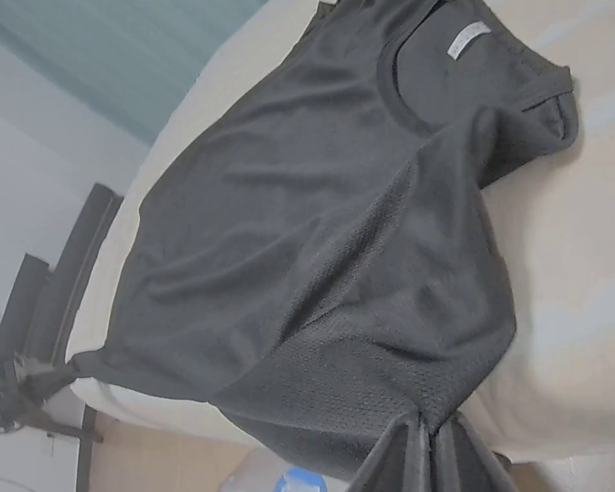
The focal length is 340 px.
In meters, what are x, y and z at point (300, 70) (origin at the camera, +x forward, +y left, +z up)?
(0.349, 0.016, 0.188)

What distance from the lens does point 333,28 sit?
0.351 metres

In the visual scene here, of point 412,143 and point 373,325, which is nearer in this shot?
point 373,325

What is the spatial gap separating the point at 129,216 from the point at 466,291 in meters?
0.898

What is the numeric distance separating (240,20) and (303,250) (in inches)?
76.68

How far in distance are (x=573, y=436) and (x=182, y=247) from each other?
36.1 centimetres

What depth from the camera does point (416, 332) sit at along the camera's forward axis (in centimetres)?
11.2

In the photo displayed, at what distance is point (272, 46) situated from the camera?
0.578m

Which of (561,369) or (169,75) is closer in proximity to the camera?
(561,369)

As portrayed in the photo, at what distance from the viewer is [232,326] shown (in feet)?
0.743

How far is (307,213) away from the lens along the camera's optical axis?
214mm

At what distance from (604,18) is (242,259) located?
0.275 meters

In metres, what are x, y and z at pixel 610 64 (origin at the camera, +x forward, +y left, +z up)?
(0.099, -0.131, 0.086)

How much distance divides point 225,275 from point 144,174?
0.885 m

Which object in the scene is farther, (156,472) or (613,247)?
(156,472)

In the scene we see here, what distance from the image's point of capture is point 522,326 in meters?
0.101

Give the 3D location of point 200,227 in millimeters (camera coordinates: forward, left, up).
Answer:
(349, 107, 18)

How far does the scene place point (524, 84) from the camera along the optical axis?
13.3 cm

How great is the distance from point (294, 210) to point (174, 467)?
1.325 metres

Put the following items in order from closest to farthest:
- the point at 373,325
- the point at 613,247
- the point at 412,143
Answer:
the point at 613,247, the point at 373,325, the point at 412,143

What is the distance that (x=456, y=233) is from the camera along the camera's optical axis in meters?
0.113

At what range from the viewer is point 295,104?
318 millimetres

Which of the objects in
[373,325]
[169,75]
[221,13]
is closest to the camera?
[373,325]
